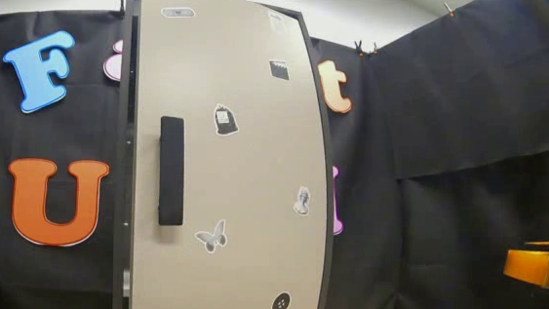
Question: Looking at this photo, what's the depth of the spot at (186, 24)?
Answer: 17.5 inches.

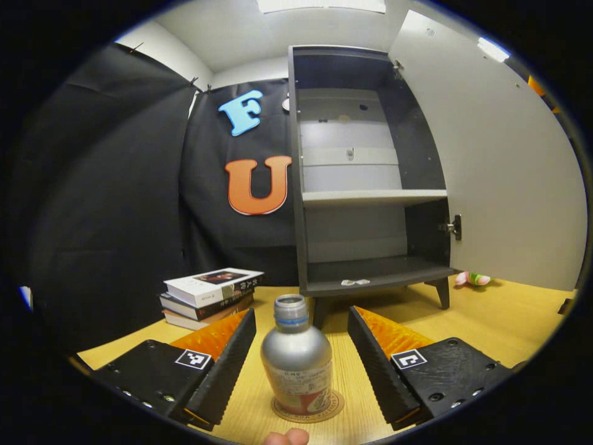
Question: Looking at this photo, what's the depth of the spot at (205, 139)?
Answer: 33.5 inches.

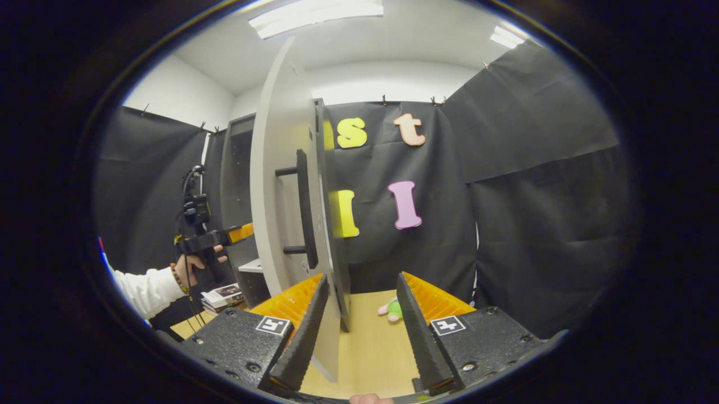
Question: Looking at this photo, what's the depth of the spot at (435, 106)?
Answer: 37.2 inches.

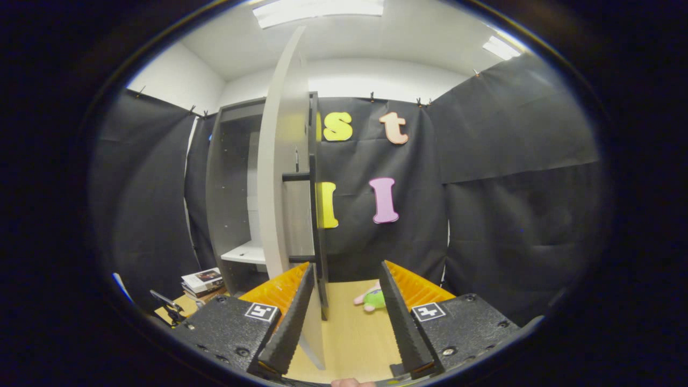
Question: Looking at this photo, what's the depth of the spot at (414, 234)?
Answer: 37.2 inches.

